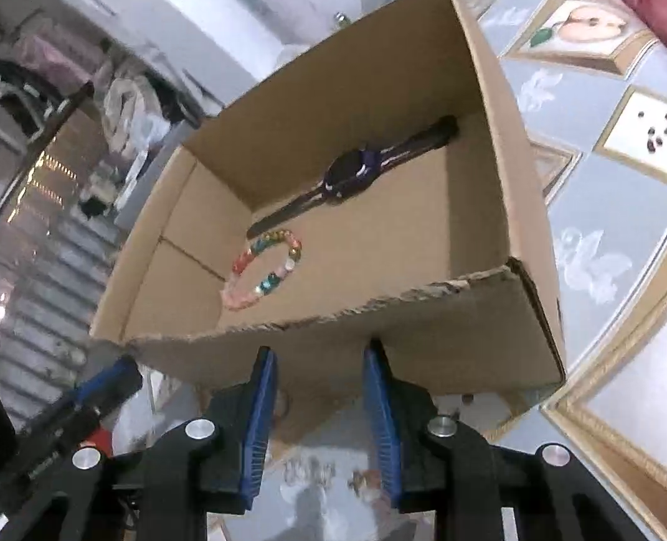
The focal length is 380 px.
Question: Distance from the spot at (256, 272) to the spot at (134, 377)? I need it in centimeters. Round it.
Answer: Approximately 16 cm.

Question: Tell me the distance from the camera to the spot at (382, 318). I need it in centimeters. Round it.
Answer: Approximately 11 cm.

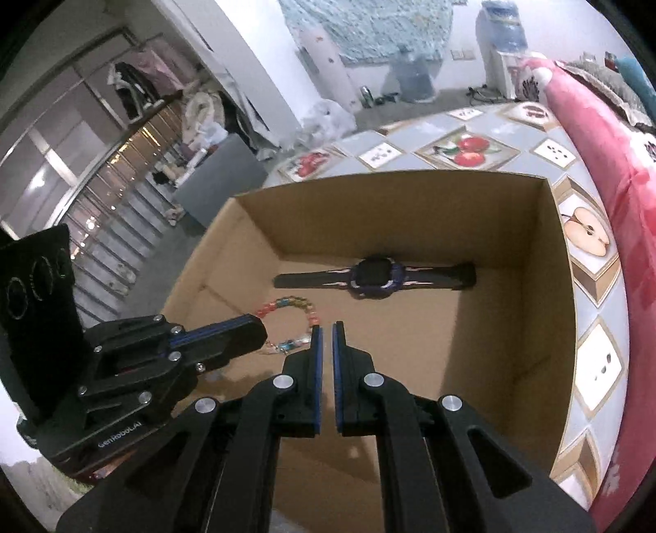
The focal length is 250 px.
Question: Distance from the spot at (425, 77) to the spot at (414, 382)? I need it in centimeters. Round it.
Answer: Approximately 199 cm.

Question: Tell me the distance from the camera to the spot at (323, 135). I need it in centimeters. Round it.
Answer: Approximately 149 cm.

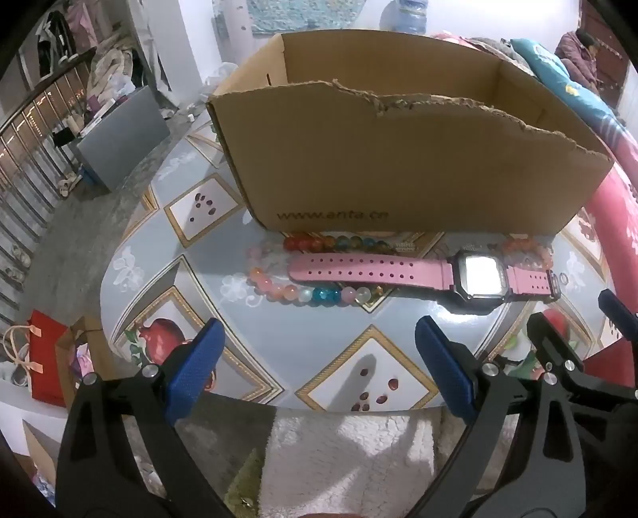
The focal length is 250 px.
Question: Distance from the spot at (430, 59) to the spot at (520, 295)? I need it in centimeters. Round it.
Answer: Approximately 29 cm.

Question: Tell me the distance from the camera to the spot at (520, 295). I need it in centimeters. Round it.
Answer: Approximately 15 cm.

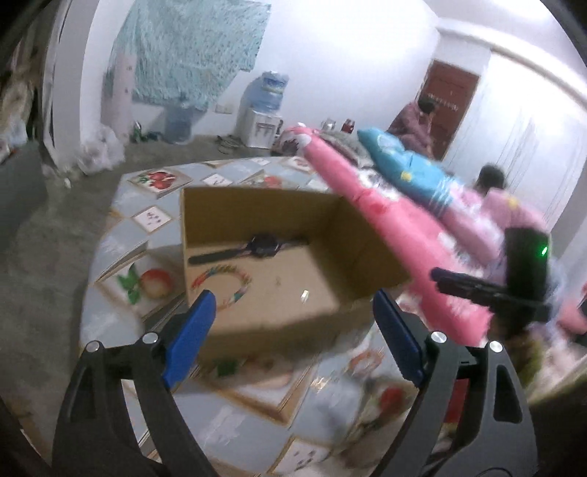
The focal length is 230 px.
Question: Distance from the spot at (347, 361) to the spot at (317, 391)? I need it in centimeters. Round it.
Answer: Approximately 7 cm.

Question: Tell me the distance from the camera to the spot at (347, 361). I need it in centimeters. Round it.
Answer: Approximately 29 cm.

